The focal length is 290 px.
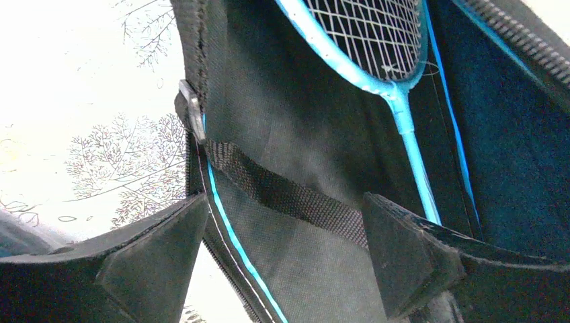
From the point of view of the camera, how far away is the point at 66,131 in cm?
17.2

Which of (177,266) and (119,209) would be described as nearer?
(177,266)

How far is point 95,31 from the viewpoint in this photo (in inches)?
7.06

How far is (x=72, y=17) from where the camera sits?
17.6 cm

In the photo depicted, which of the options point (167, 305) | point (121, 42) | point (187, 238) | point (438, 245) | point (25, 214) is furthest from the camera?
point (121, 42)

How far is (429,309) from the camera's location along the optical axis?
0.080 meters

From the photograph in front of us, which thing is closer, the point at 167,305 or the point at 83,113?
the point at 167,305

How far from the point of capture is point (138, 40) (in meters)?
0.188

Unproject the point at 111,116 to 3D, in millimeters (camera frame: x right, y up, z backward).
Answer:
(-110, 30, -180)

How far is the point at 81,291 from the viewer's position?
0.061 metres

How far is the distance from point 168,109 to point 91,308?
15.0cm

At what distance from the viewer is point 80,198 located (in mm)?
172

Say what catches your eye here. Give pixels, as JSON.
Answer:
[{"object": "light-blue racket", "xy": [396, 100]}]

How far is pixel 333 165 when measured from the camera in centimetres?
20.8

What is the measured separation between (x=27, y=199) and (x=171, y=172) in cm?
7.8

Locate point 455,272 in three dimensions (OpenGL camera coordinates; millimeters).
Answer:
(40, -25, -67)

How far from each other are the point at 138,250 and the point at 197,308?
131mm

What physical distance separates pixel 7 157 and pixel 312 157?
180mm
